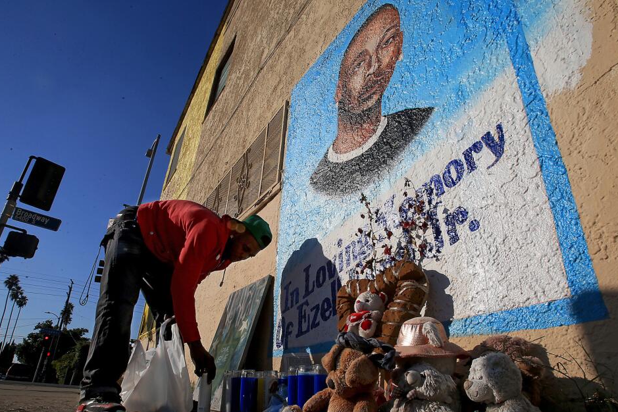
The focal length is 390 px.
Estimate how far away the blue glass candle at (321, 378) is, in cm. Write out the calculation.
Edges: (317, 364), (316, 393)
Actual size ≈ 16.8 cm
Size in pixels = √((317 − 316)² + (393 − 364)²) = 29 px
Distance = focal length × actual size ÷ size in pixels = 390 × 16.8 ÷ 29 = 225.9 cm
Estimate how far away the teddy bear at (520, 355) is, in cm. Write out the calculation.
Edges: (472, 349), (541, 400)
Actual size ≈ 32.8 cm
Size in pixels = √((541 − 472)² + (400 − 349)²) = 86 px
Distance = focal length × actual size ÷ size in pixels = 390 × 32.8 ÷ 86 = 148.7 cm
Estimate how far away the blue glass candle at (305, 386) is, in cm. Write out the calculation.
Edges: (302, 365), (302, 406)
Actual size ≈ 23.8 cm
Size in pixels = 406 − 365 = 41 px
Distance = focal length × actual size ÷ size in pixels = 390 × 23.8 ÷ 41 = 226.4 cm
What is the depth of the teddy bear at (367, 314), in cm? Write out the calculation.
Edges: (374, 291), (357, 335)
Actual size ≈ 25.7 cm
Size in pixels = √((374 − 357)² + (335 − 291)²) = 47 px
Distance = focal length × actual size ÷ size in pixels = 390 × 25.7 ÷ 47 = 213.3 cm
